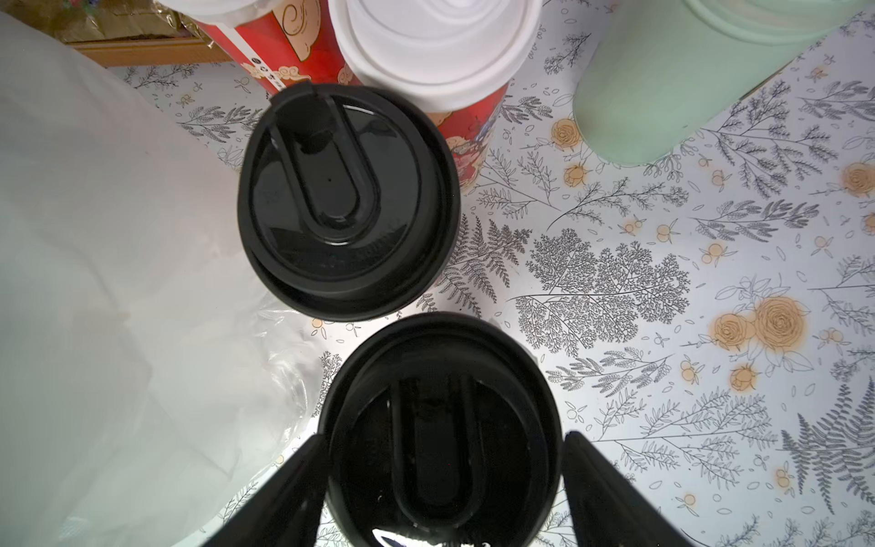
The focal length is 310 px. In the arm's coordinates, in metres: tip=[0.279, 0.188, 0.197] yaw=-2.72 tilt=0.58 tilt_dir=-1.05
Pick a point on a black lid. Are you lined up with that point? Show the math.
Black lid: at (347, 202)
Where the gripper would land: (456, 359)
Error right in the image: about -0.034 m
Error up in the image: about 0.076 m
Image right, in the arm's axes = (cos(yaw), sin(yaw)) = (cos(-2.72), sin(-2.72)) = (-0.912, -0.409)
Image up, in the arm's axes = (-sin(yaw), cos(yaw)) = (0.409, -0.912)
Move = error right * image right + error up * image up = -0.034 * (-0.912, -0.409) + 0.076 * (0.409, -0.912) = (0.062, -0.055) m
Goal = tip + move = (0.279, 0.188) + (0.062, -0.055) = (0.341, 0.133) m
Length of the move = sqrt(0.062^2 + (-0.055)^2) = 0.083 m
Lined up (within 0.02 m)? 0.083 >= 0.02, so no
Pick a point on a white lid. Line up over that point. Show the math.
White lid: at (442, 52)
Where the gripper would land: (456, 359)
Error right in the image: about -0.002 m
Error up in the image: about 0.132 m
Image right, in the arm's axes = (cos(yaw), sin(yaw)) = (cos(-2.72), sin(-2.72)) = (-0.912, -0.409)
Image up, in the arm's axes = (-sin(yaw), cos(yaw)) = (0.409, -0.912)
Move = error right * image right + error up * image up = -0.002 * (-0.912, -0.409) + 0.132 * (0.409, -0.912) = (0.056, -0.120) m
Goal = tip + move = (0.279, 0.188) + (0.056, -0.120) = (0.335, 0.068) m
Length of the move = sqrt(0.056^2 + (-0.120)^2) = 0.132 m
Already lined up (within 0.02 m)? 0.132 >= 0.02, so no
